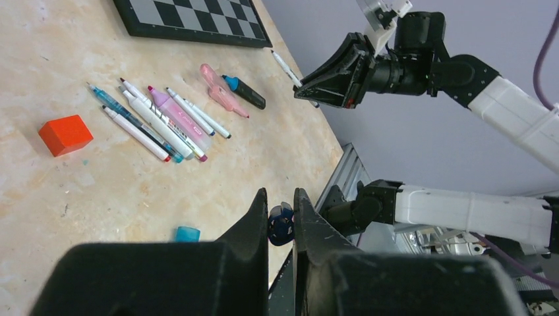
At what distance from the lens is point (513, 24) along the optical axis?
568 millimetres

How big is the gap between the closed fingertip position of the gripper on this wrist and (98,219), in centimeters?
20.4

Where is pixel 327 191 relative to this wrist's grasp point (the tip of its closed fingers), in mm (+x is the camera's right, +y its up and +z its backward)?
(94, -54, -465)

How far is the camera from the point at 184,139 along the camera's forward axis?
0.352 m

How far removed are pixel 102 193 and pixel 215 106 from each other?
0.206 metres

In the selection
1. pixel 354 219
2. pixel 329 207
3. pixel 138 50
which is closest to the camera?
pixel 138 50

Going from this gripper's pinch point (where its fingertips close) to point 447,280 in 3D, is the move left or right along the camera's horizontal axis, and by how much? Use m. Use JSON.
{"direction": "right", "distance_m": 0.018}

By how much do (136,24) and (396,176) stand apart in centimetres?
71.6

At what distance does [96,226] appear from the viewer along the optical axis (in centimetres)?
25.4

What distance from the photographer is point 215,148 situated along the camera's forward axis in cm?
40.1

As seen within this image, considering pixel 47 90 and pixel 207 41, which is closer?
pixel 47 90

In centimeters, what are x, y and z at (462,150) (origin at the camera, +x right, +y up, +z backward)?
(44.9, 1.9, -71.2)

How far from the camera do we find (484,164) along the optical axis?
0.706 m

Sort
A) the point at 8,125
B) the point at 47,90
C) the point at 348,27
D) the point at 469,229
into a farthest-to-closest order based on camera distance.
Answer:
the point at 348,27, the point at 469,229, the point at 47,90, the point at 8,125

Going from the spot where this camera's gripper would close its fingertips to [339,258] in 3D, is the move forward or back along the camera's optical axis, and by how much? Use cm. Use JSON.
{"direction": "back", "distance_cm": 10.8}

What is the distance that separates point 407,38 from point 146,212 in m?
0.426

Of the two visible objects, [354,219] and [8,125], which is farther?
[354,219]

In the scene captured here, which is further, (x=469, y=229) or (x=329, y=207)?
(x=329, y=207)

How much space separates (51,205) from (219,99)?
9.91 inches

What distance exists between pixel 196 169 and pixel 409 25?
14.60 inches

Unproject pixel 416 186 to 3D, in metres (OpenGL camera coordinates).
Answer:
(0.224, -0.049, -0.482)

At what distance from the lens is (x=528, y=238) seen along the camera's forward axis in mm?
380

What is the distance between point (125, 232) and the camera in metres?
0.272

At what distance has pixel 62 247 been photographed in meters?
0.230

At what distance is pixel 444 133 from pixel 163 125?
2.184 ft

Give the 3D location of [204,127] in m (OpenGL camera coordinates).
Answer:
(-0.108, 0.042, -0.388)

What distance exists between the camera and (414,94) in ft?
1.497
